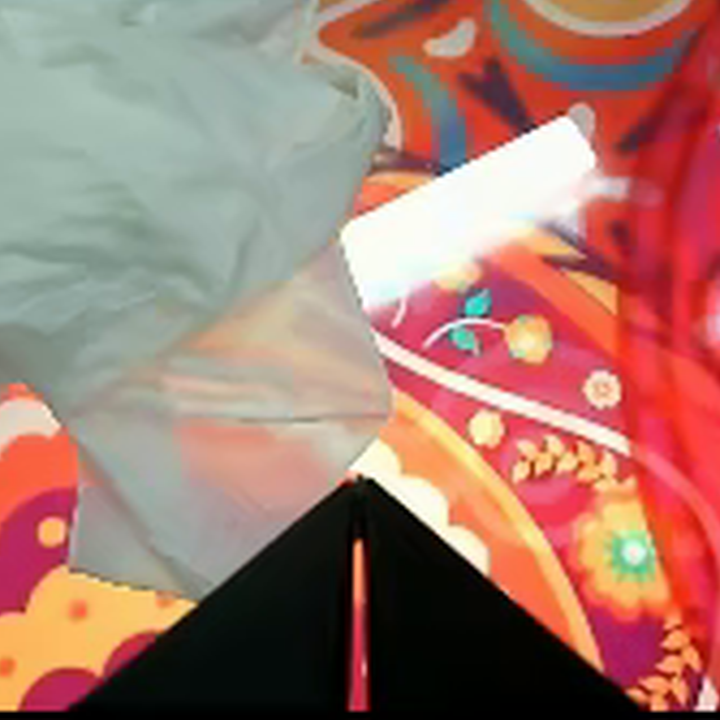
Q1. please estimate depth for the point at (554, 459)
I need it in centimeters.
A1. 56.1 centimeters

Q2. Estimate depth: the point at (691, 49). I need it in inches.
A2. 25.0 inches

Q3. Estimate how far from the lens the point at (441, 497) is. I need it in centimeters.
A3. 55.4 centimeters

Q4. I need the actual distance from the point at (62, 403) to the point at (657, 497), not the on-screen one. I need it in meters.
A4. 0.326 meters

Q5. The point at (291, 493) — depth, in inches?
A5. 21.7 inches

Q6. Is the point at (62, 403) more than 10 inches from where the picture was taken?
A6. Yes

